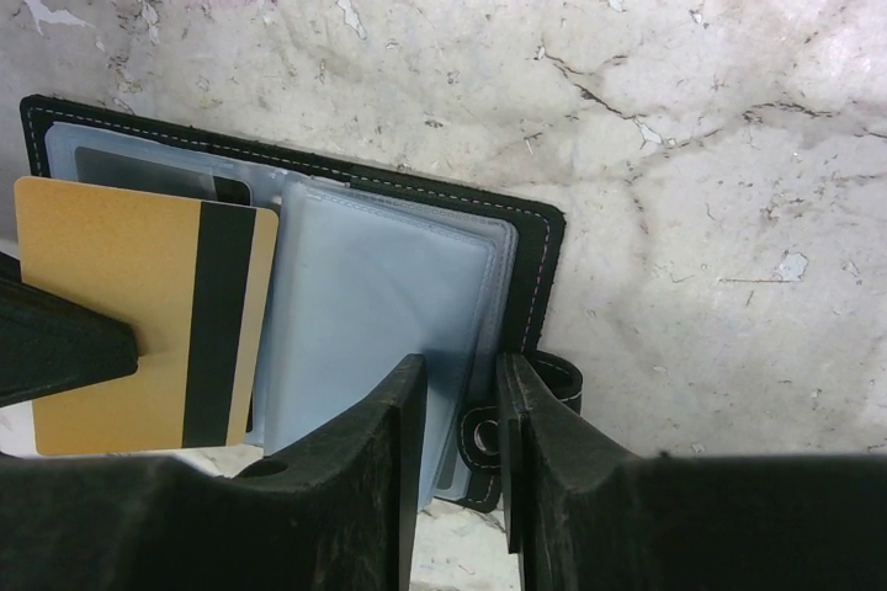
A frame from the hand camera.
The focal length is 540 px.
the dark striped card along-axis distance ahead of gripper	1.4 cm
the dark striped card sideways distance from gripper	left: 7.7 cm
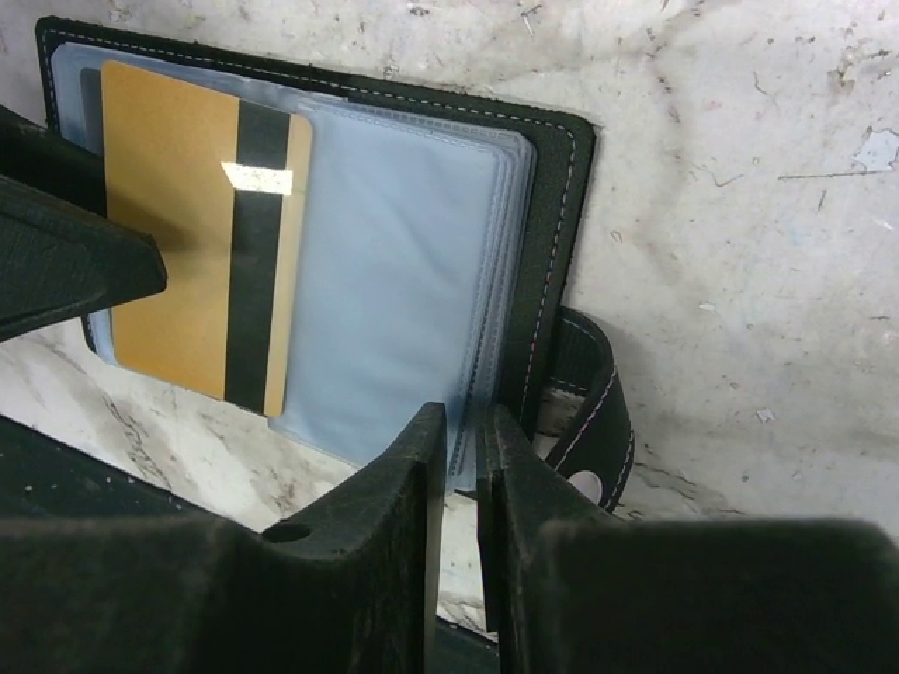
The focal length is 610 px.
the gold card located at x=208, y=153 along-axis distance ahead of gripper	5.0 cm
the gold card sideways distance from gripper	left: 6.2 cm
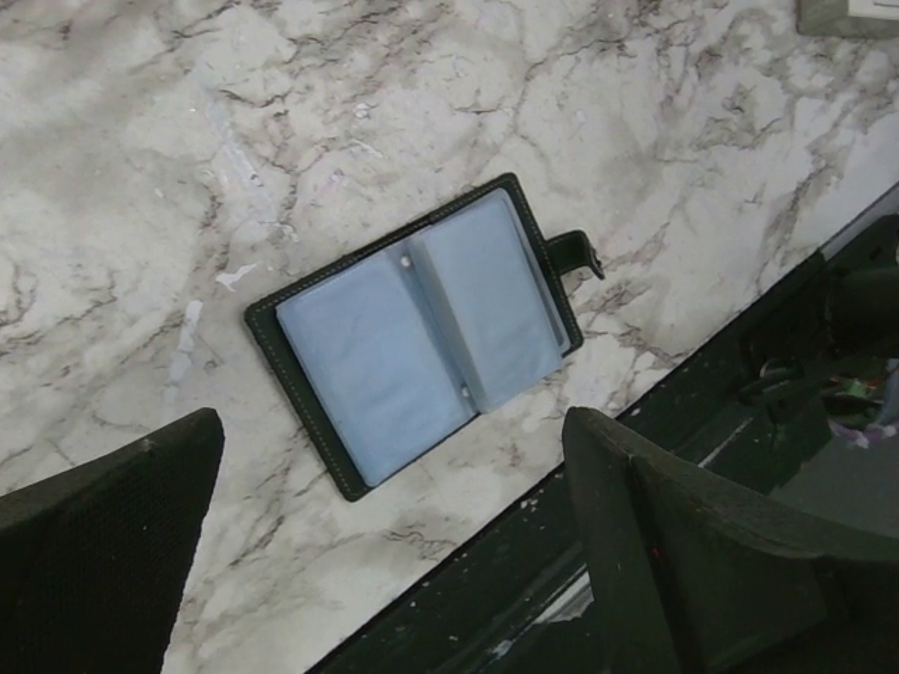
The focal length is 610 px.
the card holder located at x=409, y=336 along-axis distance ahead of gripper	10.8 cm
